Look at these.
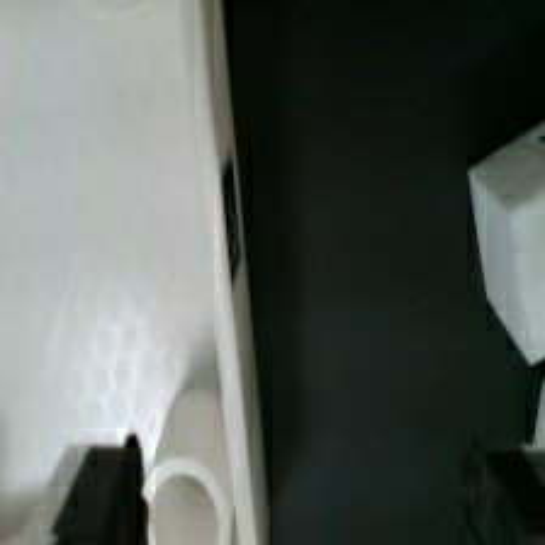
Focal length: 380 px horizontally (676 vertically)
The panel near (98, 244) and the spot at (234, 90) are 6.4 cm apart.
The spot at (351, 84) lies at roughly 13.6 cm from the camera.
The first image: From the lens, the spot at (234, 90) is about 13.9 cm away.
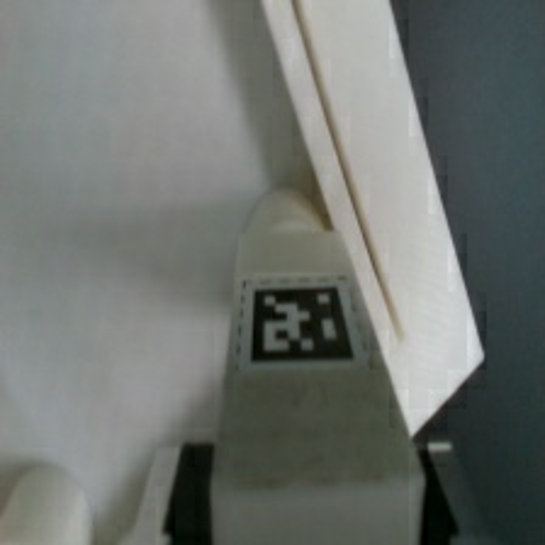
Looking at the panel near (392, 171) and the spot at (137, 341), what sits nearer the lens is the panel near (392, 171).
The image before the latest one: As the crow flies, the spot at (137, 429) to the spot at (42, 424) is 4.3 cm.
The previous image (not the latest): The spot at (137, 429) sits 16.8 cm from the camera.
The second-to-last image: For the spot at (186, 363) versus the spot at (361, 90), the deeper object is the spot at (186, 363).
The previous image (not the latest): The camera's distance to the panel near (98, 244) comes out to 15.2 cm.
